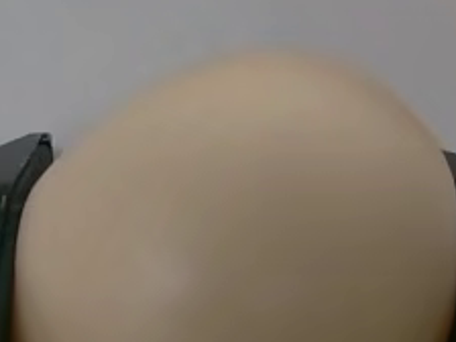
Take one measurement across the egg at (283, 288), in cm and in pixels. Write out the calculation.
Actual span ≈ 3.8 cm
Edge pixels: (15, 288), (454, 288)
Span in pixels = 454 − 15 = 439 px
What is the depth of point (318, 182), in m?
0.07
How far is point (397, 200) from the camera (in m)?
0.07
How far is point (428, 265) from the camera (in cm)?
6.8
